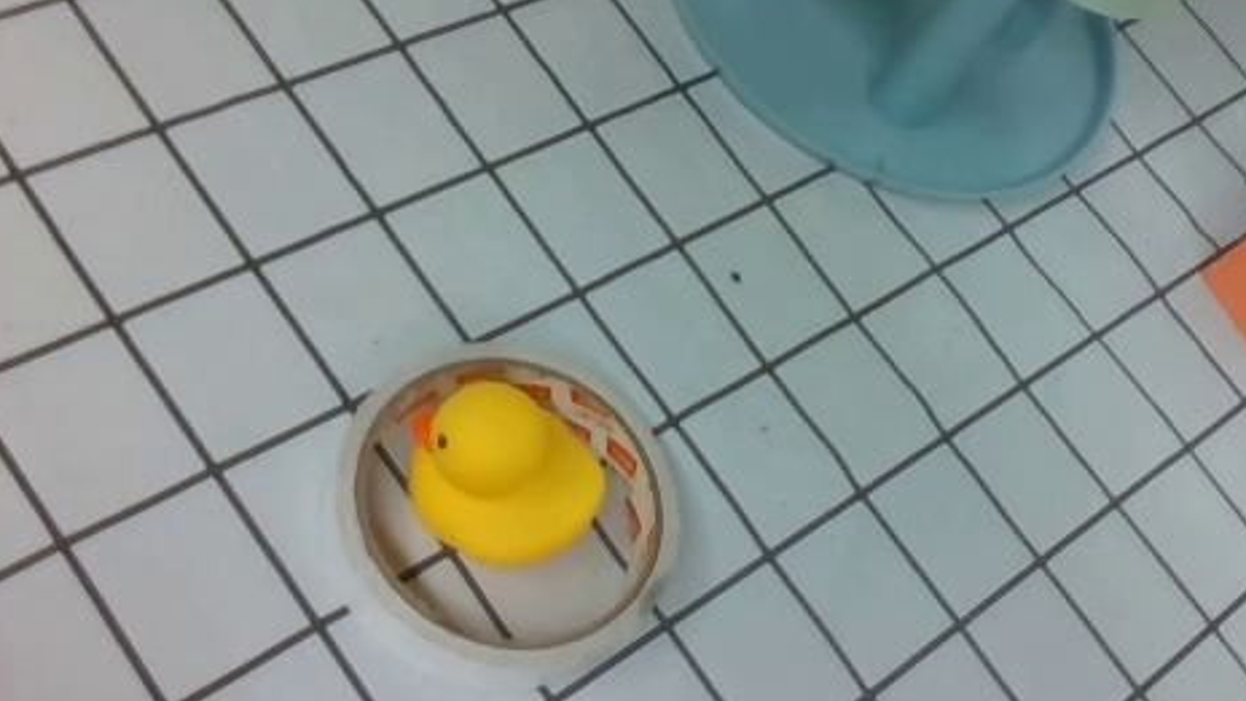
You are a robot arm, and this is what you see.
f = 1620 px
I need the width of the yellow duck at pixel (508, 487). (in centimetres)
5.1 cm

